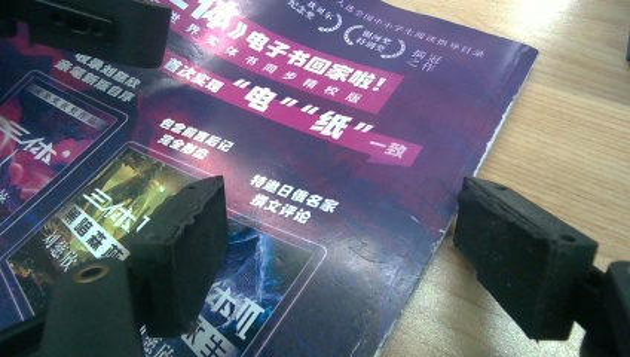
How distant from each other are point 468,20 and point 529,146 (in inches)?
3.06

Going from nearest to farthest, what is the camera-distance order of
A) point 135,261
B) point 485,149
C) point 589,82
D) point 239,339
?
point 135,261
point 239,339
point 485,149
point 589,82

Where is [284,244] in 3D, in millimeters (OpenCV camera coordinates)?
(-9, 20, 99)

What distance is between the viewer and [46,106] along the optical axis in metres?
0.139

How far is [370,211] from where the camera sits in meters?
0.102

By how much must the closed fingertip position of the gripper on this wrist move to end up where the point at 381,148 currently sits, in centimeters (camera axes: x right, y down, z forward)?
(1.5, -1.7, 0.2)

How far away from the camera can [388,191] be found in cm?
10.5

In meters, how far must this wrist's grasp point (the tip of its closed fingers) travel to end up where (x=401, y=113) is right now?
0.040

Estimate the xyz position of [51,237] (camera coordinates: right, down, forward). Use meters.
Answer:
(-0.089, 0.020, 0.109)

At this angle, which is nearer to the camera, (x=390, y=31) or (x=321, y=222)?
(x=321, y=222)

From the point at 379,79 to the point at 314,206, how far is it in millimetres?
62

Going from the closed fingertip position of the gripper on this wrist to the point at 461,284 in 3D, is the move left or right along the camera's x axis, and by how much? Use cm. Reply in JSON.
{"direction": "right", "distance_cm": 3.5}

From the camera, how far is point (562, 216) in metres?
0.104

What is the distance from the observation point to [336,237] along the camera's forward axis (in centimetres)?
9.9

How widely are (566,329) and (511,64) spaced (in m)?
0.105

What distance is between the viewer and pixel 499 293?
0.073 m

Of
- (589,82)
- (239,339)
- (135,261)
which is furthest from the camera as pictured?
(589,82)

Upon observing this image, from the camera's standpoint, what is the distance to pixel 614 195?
10.6 cm

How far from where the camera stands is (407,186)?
4.16 inches

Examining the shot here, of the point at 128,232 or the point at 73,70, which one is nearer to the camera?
the point at 128,232

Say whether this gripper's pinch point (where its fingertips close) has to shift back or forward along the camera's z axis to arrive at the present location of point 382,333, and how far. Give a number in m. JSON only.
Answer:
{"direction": "back", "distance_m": 0.028}

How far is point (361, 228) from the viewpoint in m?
0.100

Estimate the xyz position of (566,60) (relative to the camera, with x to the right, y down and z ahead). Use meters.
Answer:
(0.109, -0.051, 0.139)

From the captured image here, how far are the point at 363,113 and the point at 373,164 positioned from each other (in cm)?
2.3

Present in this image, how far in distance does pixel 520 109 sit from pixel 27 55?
218mm

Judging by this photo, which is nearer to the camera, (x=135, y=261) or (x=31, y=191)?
(x=135, y=261)

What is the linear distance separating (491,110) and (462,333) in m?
0.078
